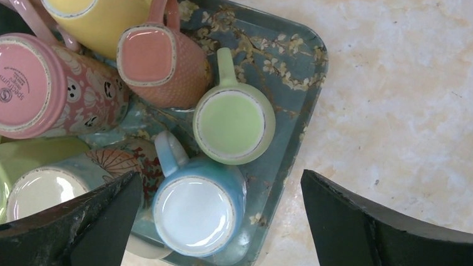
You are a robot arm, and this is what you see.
(1) From the spot where the gripper fingertips meet, where is the handle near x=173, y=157? I want three numbers in cm, along the camera axes x right, y down, z forward.
Solution: (-4.7, -0.2, 10.4)
